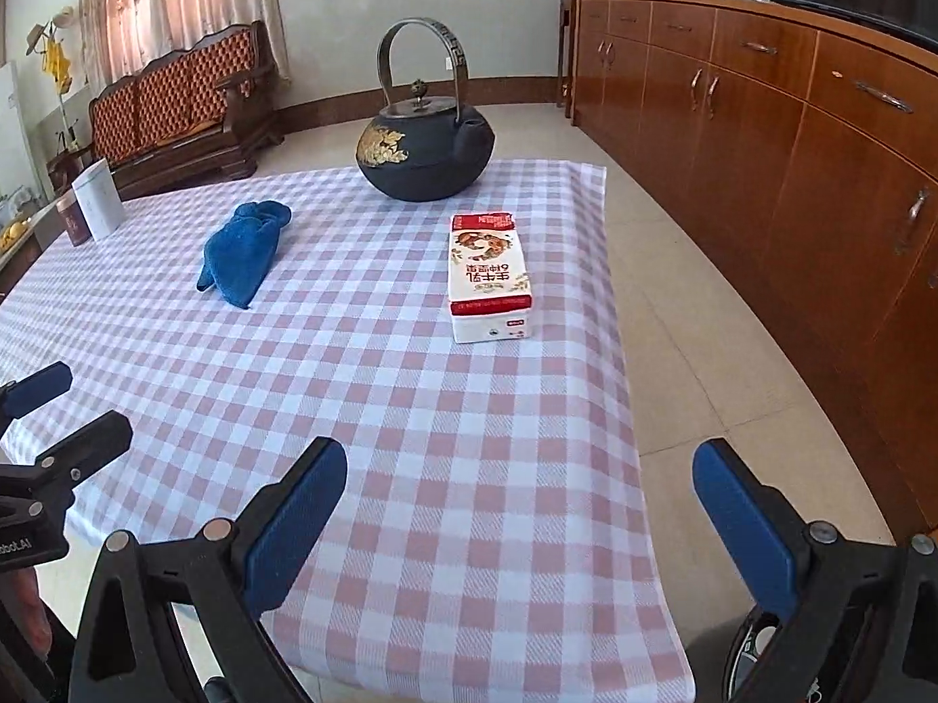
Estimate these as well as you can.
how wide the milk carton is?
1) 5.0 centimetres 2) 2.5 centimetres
1
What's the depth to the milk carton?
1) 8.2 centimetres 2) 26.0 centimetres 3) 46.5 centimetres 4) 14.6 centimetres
2
